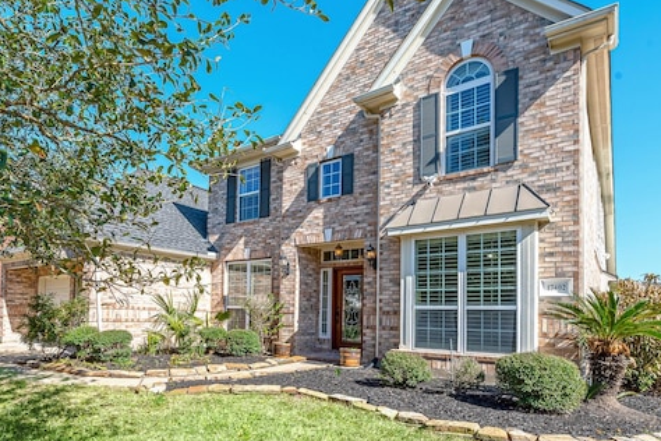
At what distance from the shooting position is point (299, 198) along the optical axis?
1314 centimetres

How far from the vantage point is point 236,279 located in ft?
48.2

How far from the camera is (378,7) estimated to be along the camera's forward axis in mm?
12649

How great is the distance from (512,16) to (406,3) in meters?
3.49

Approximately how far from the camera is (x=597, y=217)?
13031 millimetres

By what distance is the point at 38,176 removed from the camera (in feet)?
15.0

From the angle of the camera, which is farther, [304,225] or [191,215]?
[191,215]

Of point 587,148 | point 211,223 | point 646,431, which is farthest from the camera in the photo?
point 211,223

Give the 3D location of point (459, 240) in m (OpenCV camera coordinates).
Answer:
(2.62, 0.42, 9.14)

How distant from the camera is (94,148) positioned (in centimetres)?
474

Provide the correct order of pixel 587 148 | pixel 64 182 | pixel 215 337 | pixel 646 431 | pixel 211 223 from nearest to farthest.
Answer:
pixel 64 182, pixel 646 431, pixel 587 148, pixel 215 337, pixel 211 223

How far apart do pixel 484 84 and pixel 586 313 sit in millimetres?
5068

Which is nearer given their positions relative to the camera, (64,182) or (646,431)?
(64,182)

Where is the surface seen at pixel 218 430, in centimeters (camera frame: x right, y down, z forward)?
(-143, 267, 558)

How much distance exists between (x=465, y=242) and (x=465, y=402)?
3.30 meters

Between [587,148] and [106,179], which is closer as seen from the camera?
[106,179]

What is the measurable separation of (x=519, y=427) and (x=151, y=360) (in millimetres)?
8651

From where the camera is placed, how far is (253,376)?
941 cm

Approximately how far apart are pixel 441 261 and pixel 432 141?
2696 millimetres

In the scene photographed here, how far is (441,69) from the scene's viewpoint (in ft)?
33.4

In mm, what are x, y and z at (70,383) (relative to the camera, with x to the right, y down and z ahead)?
(-5029, 3143, 8471)

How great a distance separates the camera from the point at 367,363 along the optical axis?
10629 mm

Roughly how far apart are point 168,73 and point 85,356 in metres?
8.25
